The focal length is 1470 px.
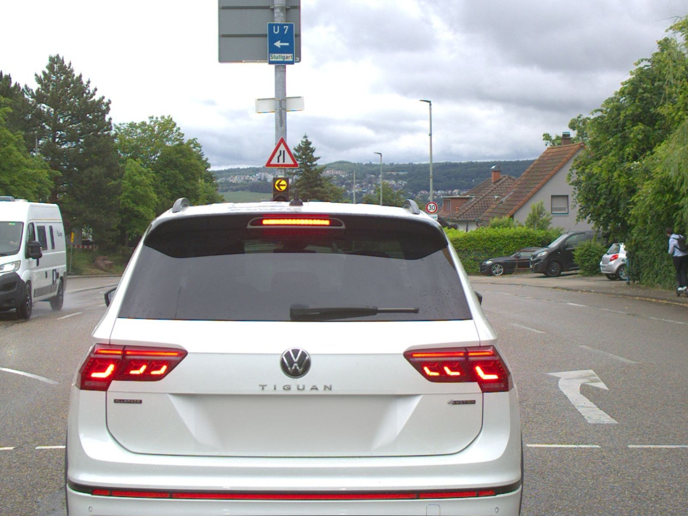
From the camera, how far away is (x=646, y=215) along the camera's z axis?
4371 centimetres

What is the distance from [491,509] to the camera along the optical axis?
210 inches

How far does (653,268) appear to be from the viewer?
48524 mm

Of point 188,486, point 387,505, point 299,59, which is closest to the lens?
point 387,505

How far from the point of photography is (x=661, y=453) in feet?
35.1

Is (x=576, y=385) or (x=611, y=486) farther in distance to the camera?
(x=576, y=385)

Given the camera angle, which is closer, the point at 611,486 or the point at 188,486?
the point at 188,486

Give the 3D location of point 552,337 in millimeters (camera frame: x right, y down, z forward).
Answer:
(3214, 1223, 22743)

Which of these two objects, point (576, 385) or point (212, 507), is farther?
point (576, 385)

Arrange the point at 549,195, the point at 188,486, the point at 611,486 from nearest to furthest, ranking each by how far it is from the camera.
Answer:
the point at 188,486
the point at 611,486
the point at 549,195

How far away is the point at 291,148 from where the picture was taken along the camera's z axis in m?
35.3

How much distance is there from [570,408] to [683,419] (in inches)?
42.9

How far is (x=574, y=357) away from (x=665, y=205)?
2382 centimetres

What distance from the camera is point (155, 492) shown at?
17.3 feet

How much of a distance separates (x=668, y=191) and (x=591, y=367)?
2419 centimetres

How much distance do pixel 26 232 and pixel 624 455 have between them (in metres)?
23.0

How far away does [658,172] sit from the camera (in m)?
42.6

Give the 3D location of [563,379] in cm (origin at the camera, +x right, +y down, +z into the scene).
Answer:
(237, 131, 1592)

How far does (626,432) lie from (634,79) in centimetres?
3915

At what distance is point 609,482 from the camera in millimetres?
9367

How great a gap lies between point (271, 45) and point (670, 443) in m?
25.6

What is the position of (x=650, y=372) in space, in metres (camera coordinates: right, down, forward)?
(3.54, 1.31, 17.04)

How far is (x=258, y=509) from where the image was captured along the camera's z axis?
5213 mm
